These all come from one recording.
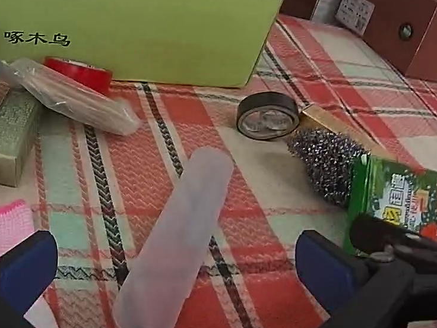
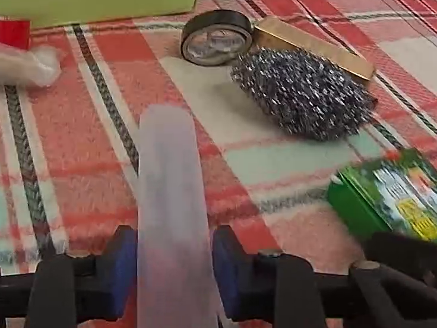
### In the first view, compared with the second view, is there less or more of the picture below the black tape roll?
less

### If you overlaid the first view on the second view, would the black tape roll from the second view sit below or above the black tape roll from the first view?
above

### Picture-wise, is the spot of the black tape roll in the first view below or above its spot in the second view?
below

